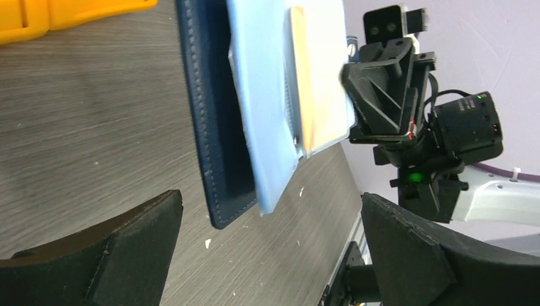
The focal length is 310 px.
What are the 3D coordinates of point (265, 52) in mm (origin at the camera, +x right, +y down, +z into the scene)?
(-2, -45, 140)

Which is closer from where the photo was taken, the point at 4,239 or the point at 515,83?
the point at 4,239

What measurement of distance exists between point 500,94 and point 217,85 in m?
0.708

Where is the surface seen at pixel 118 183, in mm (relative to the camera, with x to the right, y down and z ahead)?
(-124, 25, 252)

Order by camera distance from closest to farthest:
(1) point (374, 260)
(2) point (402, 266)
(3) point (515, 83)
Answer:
(2) point (402, 266)
(1) point (374, 260)
(3) point (515, 83)

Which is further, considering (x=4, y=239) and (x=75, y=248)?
(x=4, y=239)

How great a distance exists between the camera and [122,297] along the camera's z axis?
91 mm

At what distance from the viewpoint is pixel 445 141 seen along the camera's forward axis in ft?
1.045

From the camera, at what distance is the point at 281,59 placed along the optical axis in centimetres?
16.3

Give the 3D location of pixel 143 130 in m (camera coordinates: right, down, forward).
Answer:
(-0.117, -0.021, 0.288)

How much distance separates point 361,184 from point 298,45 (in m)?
0.669

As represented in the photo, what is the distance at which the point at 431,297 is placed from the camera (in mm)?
81

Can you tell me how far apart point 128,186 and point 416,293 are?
235 mm

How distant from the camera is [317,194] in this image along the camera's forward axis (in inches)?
22.02

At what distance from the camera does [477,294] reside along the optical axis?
2.48 inches

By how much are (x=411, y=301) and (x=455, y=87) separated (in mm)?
680

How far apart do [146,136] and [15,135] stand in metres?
0.099

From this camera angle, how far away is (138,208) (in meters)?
0.119

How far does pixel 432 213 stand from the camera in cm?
35.5

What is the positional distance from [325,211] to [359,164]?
0.257 metres

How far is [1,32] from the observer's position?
0.606 feet

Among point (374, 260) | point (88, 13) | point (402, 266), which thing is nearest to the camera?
point (402, 266)

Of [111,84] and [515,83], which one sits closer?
[111,84]
